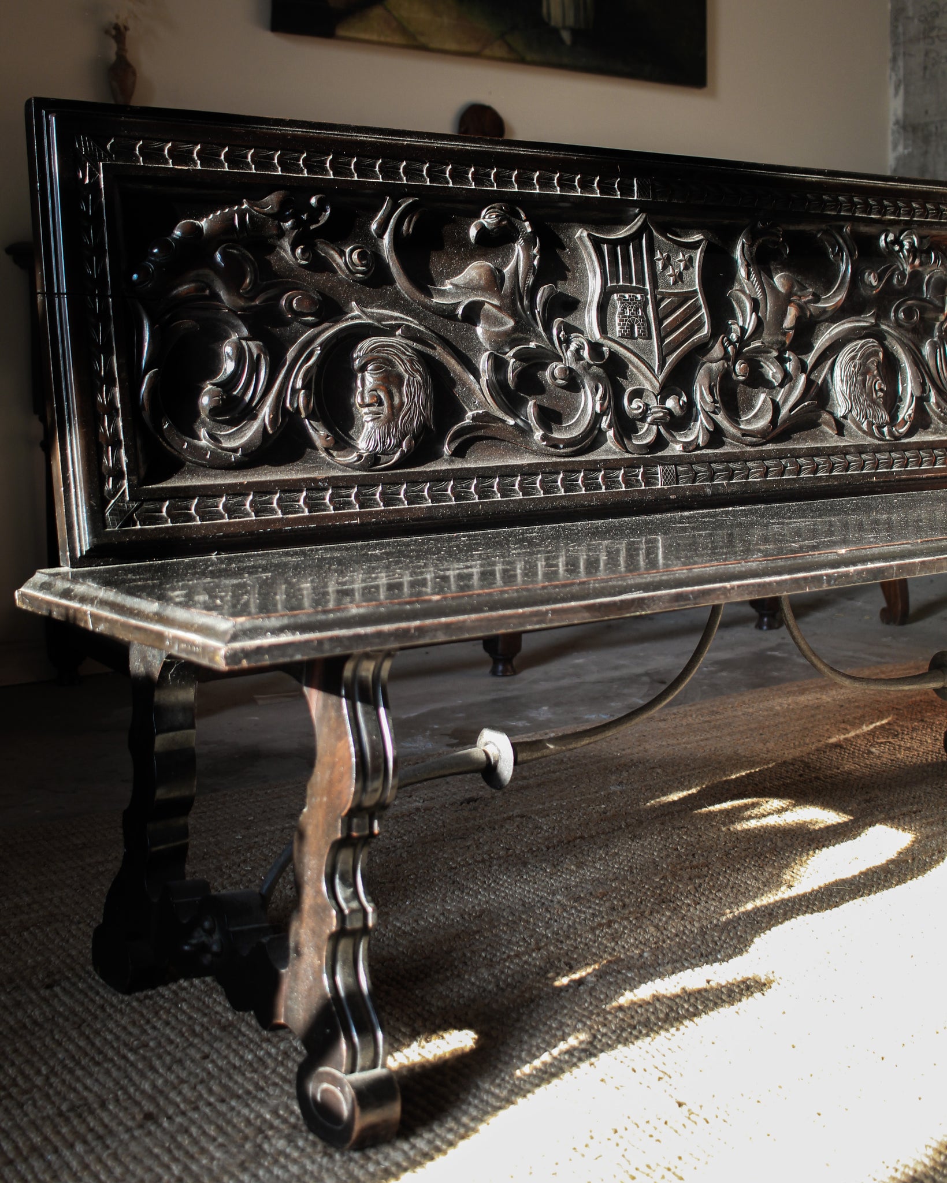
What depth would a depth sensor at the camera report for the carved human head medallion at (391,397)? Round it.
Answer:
Measured from the camera, the carved human head medallion at (391,397) is 1.9 metres away.
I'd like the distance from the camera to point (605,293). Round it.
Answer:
In this image, the depth of point (605,293) is roughly 2.1 metres.
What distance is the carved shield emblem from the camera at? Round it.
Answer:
The distance from the camera to the carved shield emblem is 2.1 metres.
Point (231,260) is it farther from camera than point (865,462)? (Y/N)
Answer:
N
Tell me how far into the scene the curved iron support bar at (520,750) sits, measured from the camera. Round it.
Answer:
In camera coordinates, the curved iron support bar at (520,750) has a depth of 1.9 metres.
